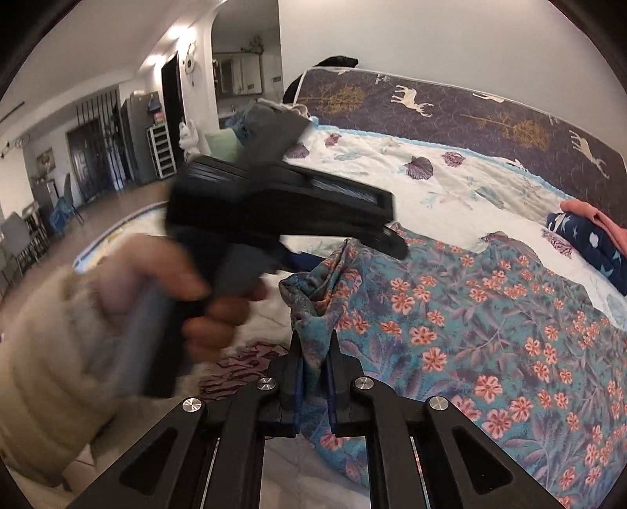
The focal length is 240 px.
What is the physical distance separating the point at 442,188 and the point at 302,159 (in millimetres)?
585

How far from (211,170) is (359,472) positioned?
0.545ft

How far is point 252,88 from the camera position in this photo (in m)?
2.715

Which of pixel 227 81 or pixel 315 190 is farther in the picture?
pixel 227 81

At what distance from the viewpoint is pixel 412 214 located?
0.357 m

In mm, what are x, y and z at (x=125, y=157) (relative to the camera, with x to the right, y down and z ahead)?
(-3450, -2122, 2945)

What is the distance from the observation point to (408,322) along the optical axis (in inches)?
6.80

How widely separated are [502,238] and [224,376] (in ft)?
1.327

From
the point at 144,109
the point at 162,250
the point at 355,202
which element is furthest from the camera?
the point at 144,109

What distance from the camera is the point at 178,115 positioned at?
266.1 centimetres

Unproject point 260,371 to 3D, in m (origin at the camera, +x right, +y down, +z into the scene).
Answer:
(-0.040, 0.069, 0.159)

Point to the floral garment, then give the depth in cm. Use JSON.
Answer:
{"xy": [470, 332], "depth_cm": 16.1}

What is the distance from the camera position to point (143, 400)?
14.6cm

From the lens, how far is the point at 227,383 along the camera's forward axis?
154 mm

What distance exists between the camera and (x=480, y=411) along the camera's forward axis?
11.0 centimetres

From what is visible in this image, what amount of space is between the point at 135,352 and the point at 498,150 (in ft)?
3.704

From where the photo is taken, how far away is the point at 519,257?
24.5 centimetres

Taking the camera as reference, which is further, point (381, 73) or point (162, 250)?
point (381, 73)
